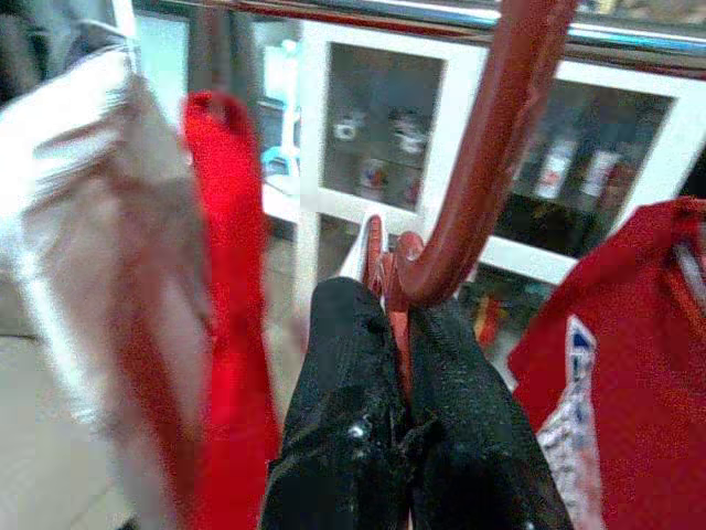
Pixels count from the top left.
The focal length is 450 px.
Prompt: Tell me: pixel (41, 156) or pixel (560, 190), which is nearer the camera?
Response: pixel (41, 156)

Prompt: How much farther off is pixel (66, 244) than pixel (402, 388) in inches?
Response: 9.4 inches

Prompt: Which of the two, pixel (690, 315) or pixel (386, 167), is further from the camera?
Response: pixel (386, 167)

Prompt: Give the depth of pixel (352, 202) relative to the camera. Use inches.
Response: 40.9 inches

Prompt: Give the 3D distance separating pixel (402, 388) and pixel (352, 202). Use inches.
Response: 38.8 inches

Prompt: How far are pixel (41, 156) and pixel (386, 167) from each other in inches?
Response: 30.8 inches

